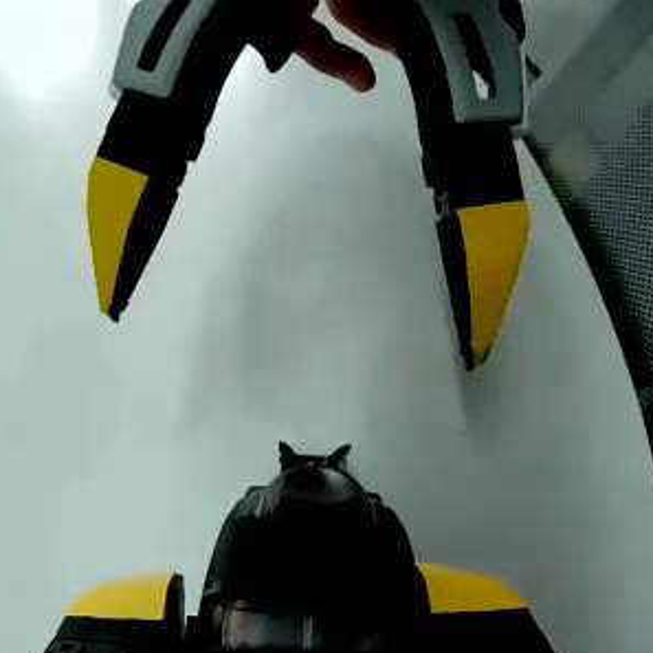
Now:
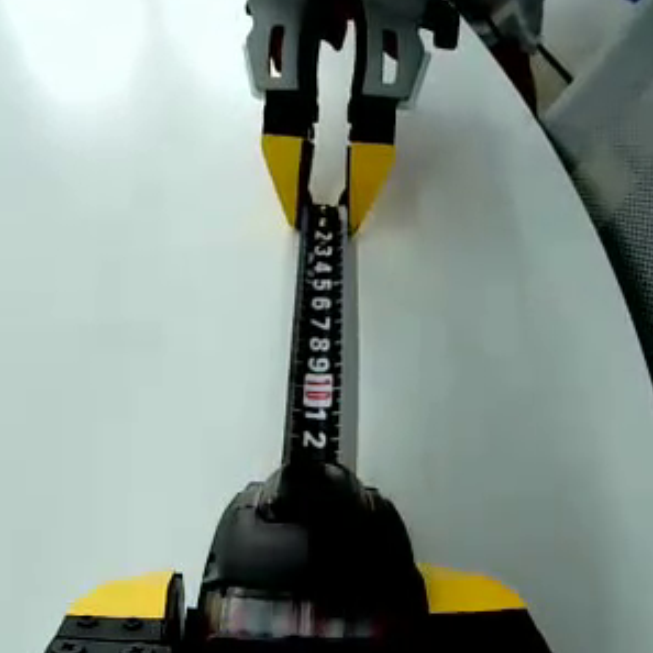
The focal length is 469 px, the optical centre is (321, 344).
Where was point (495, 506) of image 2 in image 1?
[482, 498]
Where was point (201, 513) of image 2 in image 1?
[191, 520]
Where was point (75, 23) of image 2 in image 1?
[40, 25]
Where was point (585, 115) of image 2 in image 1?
[554, 106]
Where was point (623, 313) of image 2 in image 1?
[598, 302]
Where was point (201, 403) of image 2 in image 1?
[183, 409]
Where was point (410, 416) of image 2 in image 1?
[393, 413]
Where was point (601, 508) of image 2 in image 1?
[585, 495]
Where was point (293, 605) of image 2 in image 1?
[296, 619]
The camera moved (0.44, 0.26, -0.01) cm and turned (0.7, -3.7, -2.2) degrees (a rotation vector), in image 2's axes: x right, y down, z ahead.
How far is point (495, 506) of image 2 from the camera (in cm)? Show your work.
In image 1: (482, 498)
Lens distortion: too large to triangulate
Depth by eye ≈ 16.3 cm
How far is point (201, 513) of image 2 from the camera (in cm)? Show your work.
In image 1: (191, 520)
Lens distortion: too large to triangulate
Depth by eye ≈ 16.1 cm
